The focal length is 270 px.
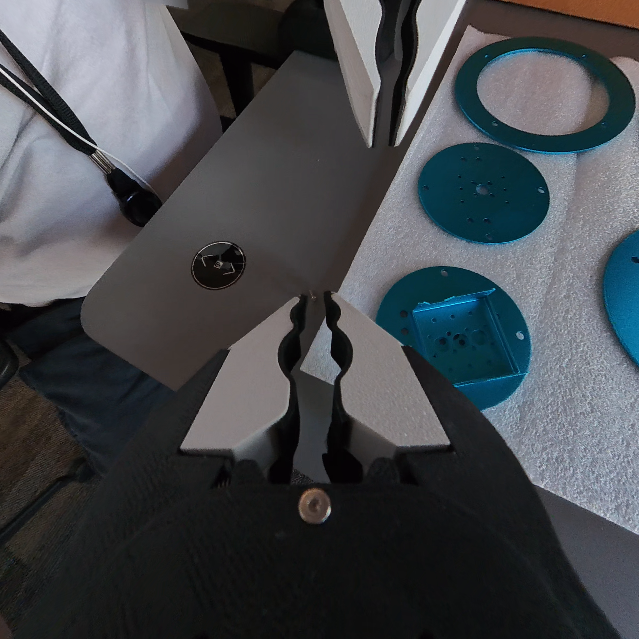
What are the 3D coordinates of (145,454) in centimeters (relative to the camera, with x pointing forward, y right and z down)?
(6.3, -4.1, 3.2)

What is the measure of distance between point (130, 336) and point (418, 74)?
0.21m

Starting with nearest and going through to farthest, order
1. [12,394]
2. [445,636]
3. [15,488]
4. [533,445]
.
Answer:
[445,636]
[533,445]
[15,488]
[12,394]

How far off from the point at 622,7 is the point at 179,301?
0.41 m

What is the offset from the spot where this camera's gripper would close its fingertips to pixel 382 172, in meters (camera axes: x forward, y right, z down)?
(0.033, 0.046, -0.089)

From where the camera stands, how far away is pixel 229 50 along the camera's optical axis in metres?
0.40

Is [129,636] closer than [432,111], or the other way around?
[129,636]

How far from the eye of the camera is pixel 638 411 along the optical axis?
0.13m

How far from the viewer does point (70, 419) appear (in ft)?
0.97

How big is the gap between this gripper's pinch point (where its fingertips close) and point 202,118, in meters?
0.24

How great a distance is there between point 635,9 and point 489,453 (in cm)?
37.7

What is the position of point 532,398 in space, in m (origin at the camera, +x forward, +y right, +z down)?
(0.134, 0.106, 0.040)

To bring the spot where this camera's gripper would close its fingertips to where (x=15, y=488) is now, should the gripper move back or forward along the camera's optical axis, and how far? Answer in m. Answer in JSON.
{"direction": "forward", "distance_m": 0.629}

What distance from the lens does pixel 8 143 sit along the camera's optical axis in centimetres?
16.5

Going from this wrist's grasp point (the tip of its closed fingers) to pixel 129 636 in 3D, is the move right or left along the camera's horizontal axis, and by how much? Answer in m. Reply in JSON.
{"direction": "left", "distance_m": 0.025}

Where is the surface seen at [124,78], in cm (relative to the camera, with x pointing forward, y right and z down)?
(19.6, -14.3, -17.6)

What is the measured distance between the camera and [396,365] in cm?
8.7

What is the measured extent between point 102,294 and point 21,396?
111.6 centimetres

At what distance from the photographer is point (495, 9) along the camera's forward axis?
236 millimetres

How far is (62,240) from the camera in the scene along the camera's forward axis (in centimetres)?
21.2

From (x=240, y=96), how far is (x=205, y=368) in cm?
60.3

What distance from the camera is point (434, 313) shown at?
147mm

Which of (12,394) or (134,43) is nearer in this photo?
(134,43)

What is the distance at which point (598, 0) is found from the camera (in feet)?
0.71

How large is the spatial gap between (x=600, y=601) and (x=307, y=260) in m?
0.20

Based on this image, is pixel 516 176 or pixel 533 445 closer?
pixel 533 445

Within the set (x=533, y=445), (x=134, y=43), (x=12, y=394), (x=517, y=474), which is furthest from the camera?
(x=12, y=394)
